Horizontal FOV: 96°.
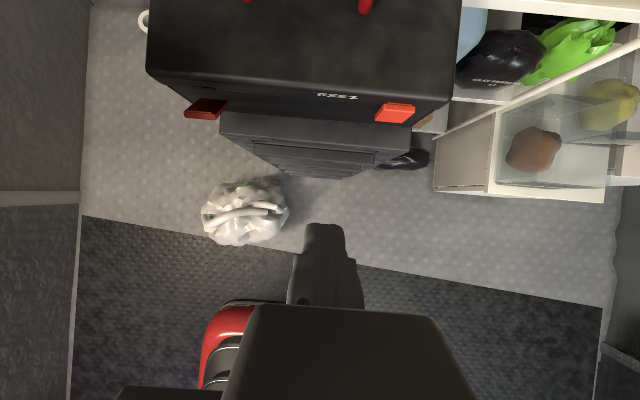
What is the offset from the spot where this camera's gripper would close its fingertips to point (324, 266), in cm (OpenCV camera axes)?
(0.0, 0.7, -4.6)

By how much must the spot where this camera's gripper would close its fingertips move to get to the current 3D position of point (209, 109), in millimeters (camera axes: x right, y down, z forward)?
(-128, -124, 164)

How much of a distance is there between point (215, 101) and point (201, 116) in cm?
4.0

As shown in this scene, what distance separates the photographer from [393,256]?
125.7cm

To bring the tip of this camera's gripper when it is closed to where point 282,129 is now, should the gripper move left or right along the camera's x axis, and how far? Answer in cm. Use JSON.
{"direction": "left", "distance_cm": 5.9}

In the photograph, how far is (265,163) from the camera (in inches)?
48.82

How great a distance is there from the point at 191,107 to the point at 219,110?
0.03 meters

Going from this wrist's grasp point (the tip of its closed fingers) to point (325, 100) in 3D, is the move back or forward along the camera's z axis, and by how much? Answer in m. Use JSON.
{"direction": "forward", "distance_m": 0.175}

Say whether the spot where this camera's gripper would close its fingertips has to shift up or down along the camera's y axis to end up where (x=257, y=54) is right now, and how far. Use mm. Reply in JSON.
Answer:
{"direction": "up", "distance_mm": 171}

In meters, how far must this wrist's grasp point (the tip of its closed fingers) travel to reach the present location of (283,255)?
1.11

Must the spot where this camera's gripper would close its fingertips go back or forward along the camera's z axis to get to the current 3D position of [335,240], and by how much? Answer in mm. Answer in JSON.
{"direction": "back", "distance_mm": 23}

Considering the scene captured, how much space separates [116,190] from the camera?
1.24 meters

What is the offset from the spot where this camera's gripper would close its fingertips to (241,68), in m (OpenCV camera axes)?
(-0.083, -0.157, 0.132)

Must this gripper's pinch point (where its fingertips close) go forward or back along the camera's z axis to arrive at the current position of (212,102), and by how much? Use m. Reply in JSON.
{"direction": "forward", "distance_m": 0.182}

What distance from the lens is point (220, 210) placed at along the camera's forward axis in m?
0.93

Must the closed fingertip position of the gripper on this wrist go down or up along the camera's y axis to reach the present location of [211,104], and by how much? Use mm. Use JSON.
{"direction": "up", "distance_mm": 134}

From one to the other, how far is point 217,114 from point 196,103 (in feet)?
0.12

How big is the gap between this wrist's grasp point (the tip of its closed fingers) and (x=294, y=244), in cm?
110.3

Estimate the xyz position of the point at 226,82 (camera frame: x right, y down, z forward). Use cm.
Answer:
(-9.8, -12.3, 30.5)

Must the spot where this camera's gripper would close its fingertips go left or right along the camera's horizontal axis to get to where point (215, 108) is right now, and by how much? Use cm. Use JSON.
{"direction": "left", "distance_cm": 12.3}
